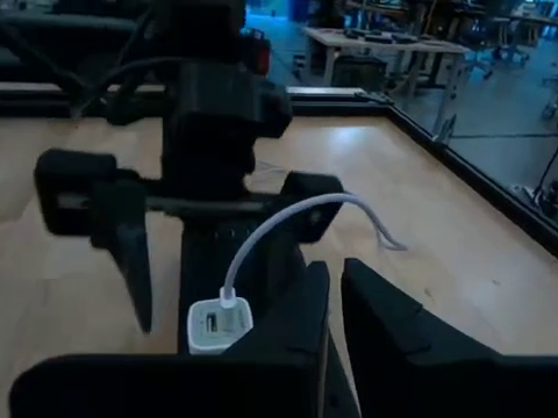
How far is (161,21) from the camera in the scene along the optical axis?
234 millimetres

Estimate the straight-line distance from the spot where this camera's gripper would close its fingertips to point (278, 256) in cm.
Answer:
12.2

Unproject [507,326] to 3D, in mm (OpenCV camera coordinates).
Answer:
(184, 95, 291)

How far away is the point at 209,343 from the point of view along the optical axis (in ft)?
0.597

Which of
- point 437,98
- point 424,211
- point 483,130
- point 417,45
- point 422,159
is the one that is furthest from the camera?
point 437,98

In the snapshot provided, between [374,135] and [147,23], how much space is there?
0.446 m

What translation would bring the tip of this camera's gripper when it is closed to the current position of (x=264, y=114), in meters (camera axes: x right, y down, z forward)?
(-0.024, -0.071, 0.100)

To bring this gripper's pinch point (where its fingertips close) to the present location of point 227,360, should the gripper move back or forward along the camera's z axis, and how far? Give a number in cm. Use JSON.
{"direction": "back", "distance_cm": 7.4}

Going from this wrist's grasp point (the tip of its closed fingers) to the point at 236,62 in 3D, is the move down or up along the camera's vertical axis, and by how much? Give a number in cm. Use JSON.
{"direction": "up", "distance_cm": 11.6}

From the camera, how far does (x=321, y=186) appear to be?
243 mm

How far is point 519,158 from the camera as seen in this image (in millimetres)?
2770

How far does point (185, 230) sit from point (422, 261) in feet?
0.728

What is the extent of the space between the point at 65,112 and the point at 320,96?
42.8 centimetres

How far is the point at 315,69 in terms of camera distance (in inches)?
116.85

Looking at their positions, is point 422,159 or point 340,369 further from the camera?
point 422,159

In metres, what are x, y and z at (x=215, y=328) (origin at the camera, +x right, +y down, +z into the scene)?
(-0.031, 0.059, 0.186)

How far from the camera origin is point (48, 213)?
0.674ft

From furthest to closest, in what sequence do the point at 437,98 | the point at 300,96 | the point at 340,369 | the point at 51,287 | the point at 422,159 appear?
the point at 437,98 > the point at 300,96 > the point at 422,159 > the point at 51,287 > the point at 340,369

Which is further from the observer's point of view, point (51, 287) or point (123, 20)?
point (123, 20)

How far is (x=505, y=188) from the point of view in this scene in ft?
1.495

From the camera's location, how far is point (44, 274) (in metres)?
0.311

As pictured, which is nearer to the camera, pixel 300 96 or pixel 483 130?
pixel 300 96

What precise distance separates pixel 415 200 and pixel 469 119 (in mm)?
3462

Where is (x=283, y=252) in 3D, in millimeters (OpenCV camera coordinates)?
(3, 27, 230)

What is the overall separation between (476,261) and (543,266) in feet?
0.229

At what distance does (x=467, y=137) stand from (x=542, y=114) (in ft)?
4.213

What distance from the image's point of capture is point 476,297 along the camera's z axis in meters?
0.317
